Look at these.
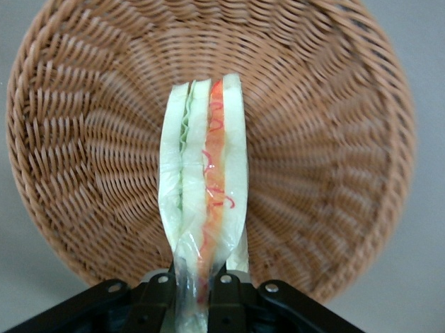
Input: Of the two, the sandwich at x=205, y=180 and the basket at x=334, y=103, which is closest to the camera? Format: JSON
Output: {"answer": "sandwich"}
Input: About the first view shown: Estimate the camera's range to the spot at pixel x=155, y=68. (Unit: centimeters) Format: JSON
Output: {"answer_cm": 22.2}
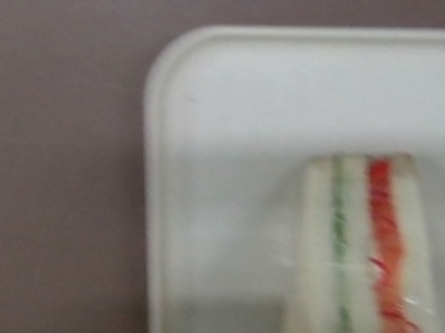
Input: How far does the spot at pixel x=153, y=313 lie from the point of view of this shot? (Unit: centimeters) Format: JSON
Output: {"answer_cm": 31.9}
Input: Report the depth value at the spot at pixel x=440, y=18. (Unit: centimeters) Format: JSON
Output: {"answer_cm": 30.0}
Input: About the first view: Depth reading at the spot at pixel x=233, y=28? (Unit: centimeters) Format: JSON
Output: {"answer_cm": 20.7}
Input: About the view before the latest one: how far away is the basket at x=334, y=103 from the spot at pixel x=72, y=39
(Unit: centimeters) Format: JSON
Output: {"answer_cm": 19.6}
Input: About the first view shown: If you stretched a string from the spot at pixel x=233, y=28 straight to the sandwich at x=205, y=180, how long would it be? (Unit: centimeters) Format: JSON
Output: {"answer_cm": 12.8}
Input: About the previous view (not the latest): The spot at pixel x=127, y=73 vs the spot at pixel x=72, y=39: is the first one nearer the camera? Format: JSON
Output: {"answer": false}
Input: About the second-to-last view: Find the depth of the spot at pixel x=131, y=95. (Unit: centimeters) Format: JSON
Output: {"answer_cm": 23.0}
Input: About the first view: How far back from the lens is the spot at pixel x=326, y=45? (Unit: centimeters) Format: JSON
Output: {"answer_cm": 18.2}
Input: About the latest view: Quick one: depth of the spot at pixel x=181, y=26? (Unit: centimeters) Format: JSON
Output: {"answer_cm": 30.6}
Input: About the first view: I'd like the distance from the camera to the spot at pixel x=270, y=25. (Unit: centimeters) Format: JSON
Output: {"answer_cm": 19.7}
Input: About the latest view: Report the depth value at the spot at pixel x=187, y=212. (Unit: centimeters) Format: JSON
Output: {"answer_cm": 31.8}
